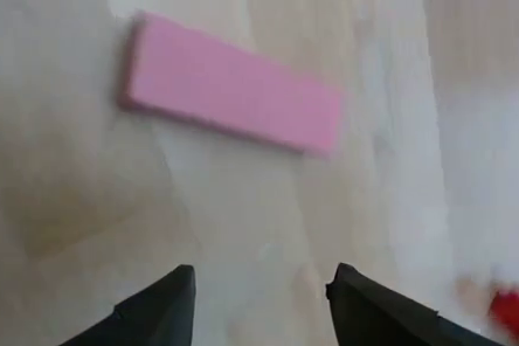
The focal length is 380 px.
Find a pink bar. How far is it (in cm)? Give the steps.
Pixel: (228, 99)
Edge pixels: (221, 131), (242, 49)
Apparent span = √((242 - 221)² + (131 - 49)²) = 85 px
Physical span ≈ 2.8 cm
Depth = focal length × physical span / apparent span = 380 × 2.8 / 85 = 12.5 cm
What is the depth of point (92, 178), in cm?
10.9
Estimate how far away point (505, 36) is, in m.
0.204
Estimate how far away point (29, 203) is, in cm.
10.2
